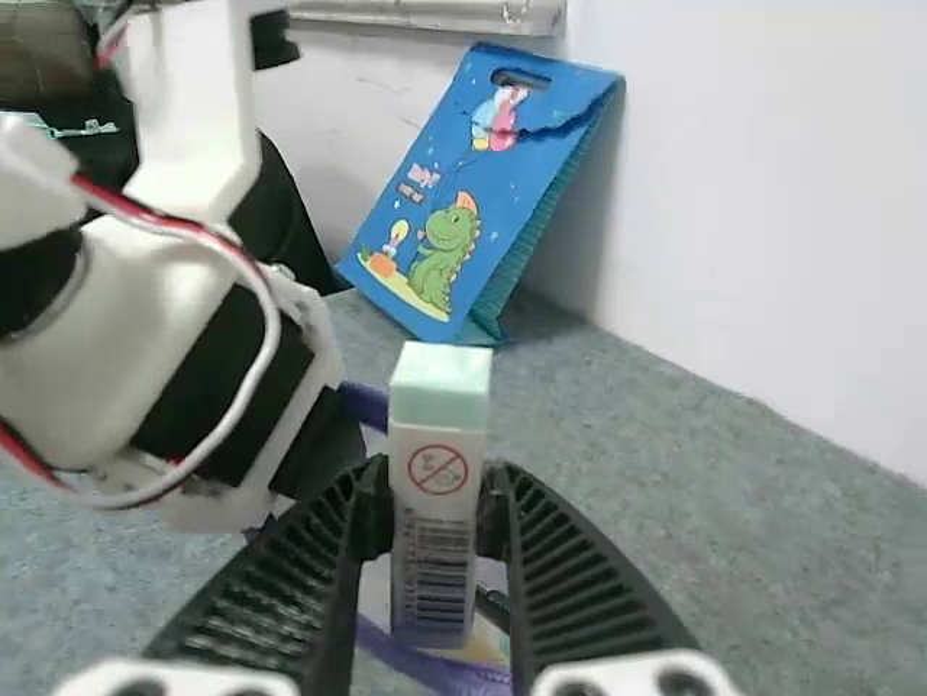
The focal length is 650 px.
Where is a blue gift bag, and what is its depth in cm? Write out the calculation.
Location: (439, 254)
Endpoints: (406, 327), (539, 56)
Apparent span = √((539 - 406)² + (327 - 56)²) = 302 px
Actual span ≈ 25.8 cm
Depth = focal length · actual span / apparent span = 650 · 25.8 / 302 = 55.5 cm
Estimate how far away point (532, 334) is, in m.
0.56
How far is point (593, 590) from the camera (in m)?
0.09
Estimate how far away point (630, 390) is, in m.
0.49
